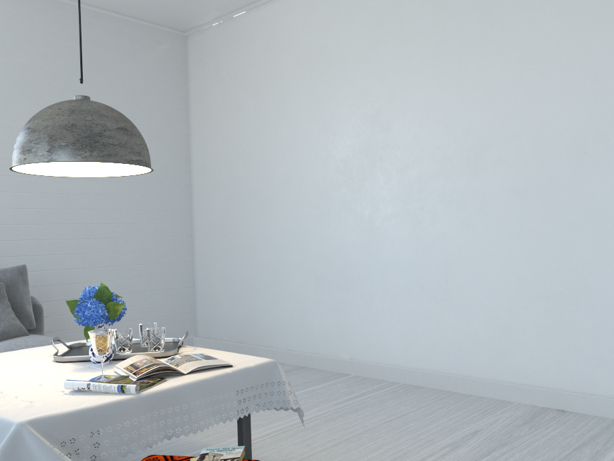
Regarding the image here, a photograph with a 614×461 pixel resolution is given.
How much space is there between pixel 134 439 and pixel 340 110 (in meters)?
3.95

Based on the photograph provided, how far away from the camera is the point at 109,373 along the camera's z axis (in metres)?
2.49

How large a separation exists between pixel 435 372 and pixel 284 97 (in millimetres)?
2990

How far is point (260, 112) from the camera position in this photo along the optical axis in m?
6.14

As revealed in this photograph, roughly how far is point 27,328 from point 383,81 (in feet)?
12.1

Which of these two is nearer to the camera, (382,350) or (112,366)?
(112,366)

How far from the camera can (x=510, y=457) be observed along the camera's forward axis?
10.7 feet

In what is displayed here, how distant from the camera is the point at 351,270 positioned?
17.6 feet

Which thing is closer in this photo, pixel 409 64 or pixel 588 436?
pixel 588 436

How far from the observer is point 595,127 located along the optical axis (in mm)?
3968

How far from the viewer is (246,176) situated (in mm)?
6297

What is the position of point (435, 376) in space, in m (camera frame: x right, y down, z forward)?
(1.04, 1.18, 4.77)

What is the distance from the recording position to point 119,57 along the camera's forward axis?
6.33m

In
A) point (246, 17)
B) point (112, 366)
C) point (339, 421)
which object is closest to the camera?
point (112, 366)

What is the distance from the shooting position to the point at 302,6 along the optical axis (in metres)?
5.73

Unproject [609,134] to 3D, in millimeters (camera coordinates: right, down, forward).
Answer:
(1994, -634, 3909)

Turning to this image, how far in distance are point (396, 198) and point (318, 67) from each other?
153cm

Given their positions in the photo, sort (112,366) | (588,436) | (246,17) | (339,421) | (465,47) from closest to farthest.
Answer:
(112,366), (588,436), (339,421), (465,47), (246,17)

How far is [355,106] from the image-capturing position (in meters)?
5.32

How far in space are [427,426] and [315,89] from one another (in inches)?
128

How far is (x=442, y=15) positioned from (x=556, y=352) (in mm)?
2706

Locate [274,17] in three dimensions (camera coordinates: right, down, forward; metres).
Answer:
(-0.33, -2.14, 5.99)

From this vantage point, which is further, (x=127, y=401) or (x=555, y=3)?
(x=555, y=3)
